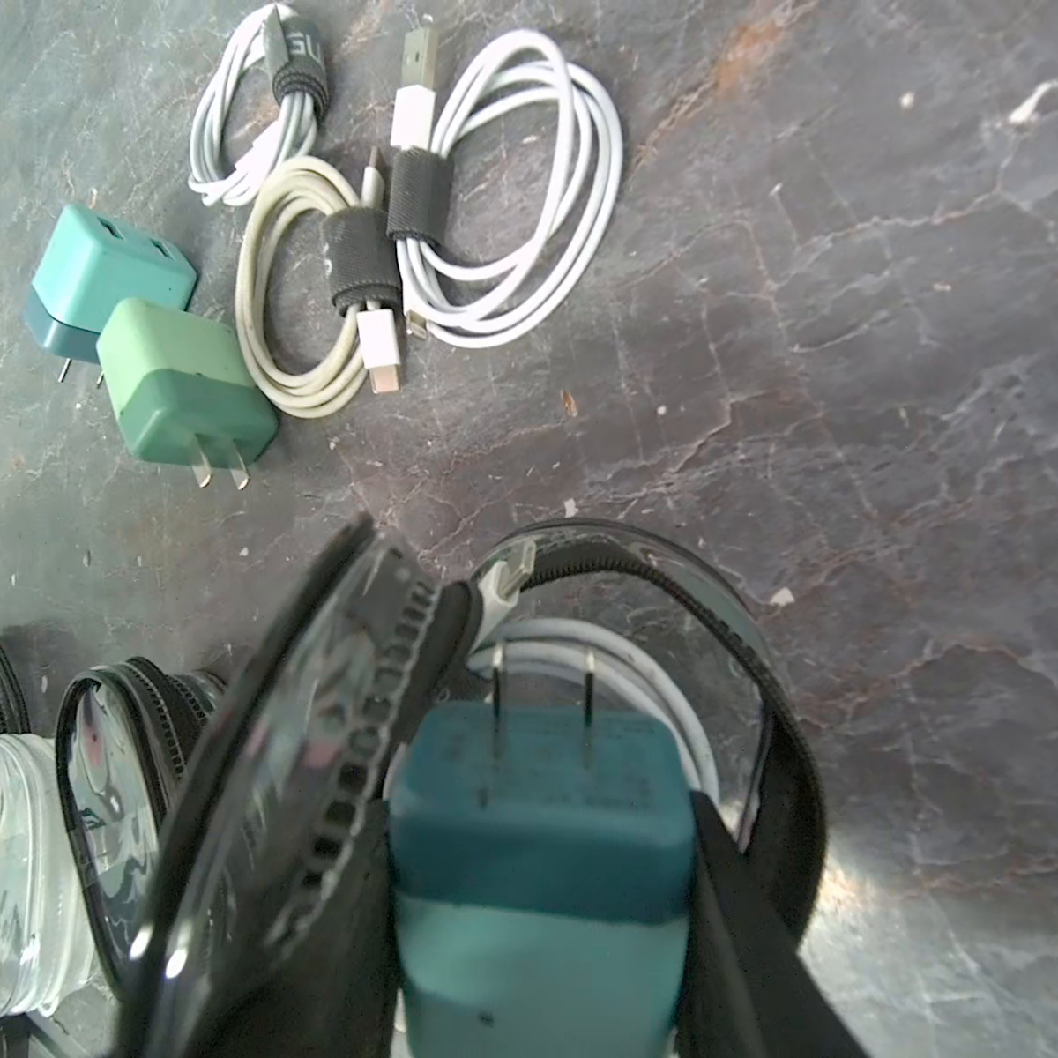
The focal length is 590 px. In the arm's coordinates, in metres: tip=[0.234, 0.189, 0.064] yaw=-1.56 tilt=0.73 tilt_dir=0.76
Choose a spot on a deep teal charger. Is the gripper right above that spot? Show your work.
Deep teal charger: at (541, 825)
Going straight down, the gripper lands at: (525, 850)
Error right in the image ~ 0.012 m
Error up in the image ~ 0.012 m
Image right, in the arm's axes = (cos(yaw), sin(yaw)) = (cos(-1.56), sin(-1.56)) = (0.011, -1.000)
Image up, in the arm's axes = (-sin(yaw), cos(yaw)) = (1.000, 0.011)
Move = error right * image right + error up * image up = 0.012 * (0.011, -1.000) + 0.012 * (1.000, 0.011) = (0.012, -0.012) m
New position = tip + move = (0.234, 0.189) + (0.012, -0.012) = (0.246, 0.177) m
Length of the move = sqrt(0.012**2 + (-0.012)**2) = 0.017 m
Lined up (within 0.02 m)? 0.017 < 0.02, so yes
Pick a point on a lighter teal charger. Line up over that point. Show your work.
Lighter teal charger: at (108, 265)
Going straight down, the gripper lands at: (525, 850)
Error right in the image ~ -0.180 m
Error up in the image ~ 0.134 m
Image right, in the arm's axes = (cos(yaw), sin(yaw)) = (cos(-1.56), sin(-1.56)) = (0.011, -1.000)
Image up, in the arm's axes = (-sin(yaw), cos(yaw)) = (1.000, 0.011)
Move = error right * image right + error up * image up = -0.180 * (0.011, -1.000) + 0.134 * (1.000, 0.011) = (0.132, 0.181) m
New position = tip + move = (0.234, 0.189) + (0.132, 0.181) = (0.366, 0.370) m
Length of the move = sqrt(0.132**2 + 0.181**2) = 0.224 m
Lined up before the move (within 0.02 m)? 0.224 >= 0.02, so no
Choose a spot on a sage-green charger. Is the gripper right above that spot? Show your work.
Sage-green charger: at (179, 394)
Going straight down, the gripper lands at: (525, 850)
Error right in the image ~ -0.131 m
Error up in the image ~ 0.086 m
Image right, in the arm's axes = (cos(yaw), sin(yaw)) = (cos(-1.56), sin(-1.56)) = (0.011, -1.000)
Image up, in the arm's axes = (-sin(yaw), cos(yaw)) = (1.000, 0.011)
Move = error right * image right + error up * image up = -0.131 * (0.011, -1.000) + 0.086 * (1.000, 0.011) = (0.085, 0.132) m
New position = tip + move = (0.234, 0.189) + (0.085, 0.132) = (0.319, 0.321) m
Length of the move = sqrt(0.085**2 + 0.132**2) = 0.157 m
Lined up (within 0.02 m)? 0.157 >= 0.02, so no
